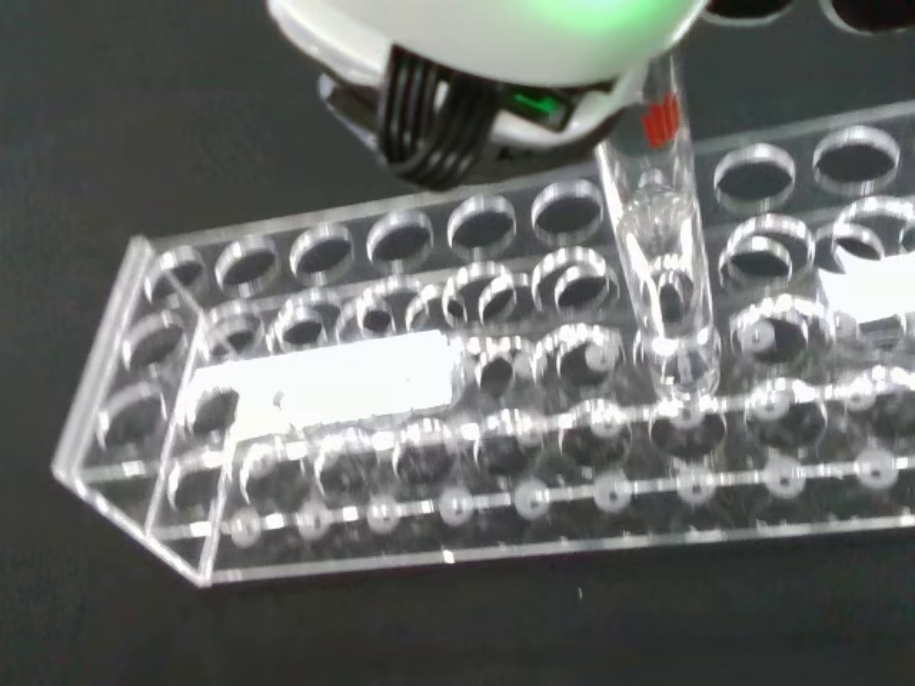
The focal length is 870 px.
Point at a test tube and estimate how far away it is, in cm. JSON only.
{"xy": [646, 156], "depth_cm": 15.2}
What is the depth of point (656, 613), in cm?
24.0
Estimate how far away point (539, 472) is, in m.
0.260
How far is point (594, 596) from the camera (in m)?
0.247
